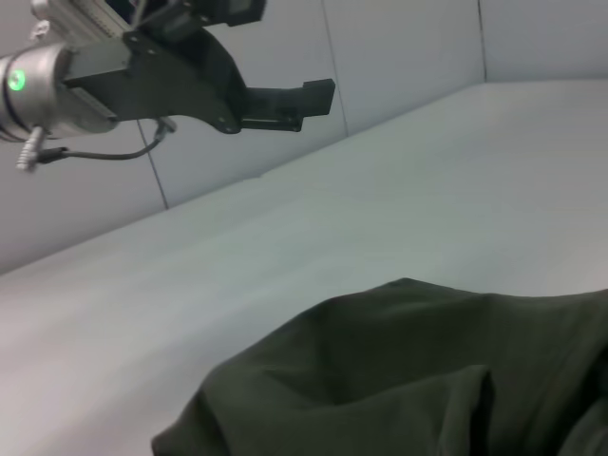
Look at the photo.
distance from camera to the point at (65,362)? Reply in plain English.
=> The range from the camera to the point at (65,362) is 53.0 cm.
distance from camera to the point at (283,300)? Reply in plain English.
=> The range from the camera to the point at (283,300) is 53.6 cm.
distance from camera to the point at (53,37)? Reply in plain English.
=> The range from the camera to the point at (53,37) is 39.4 cm.
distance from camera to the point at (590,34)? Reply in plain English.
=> The range from the camera to the point at (590,34) is 104.0 cm.
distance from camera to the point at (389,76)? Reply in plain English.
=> The range from the camera to the point at (389,76) is 113.7 cm.
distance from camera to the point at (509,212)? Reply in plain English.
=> The range from the camera to the point at (509,212) is 60.8 cm.
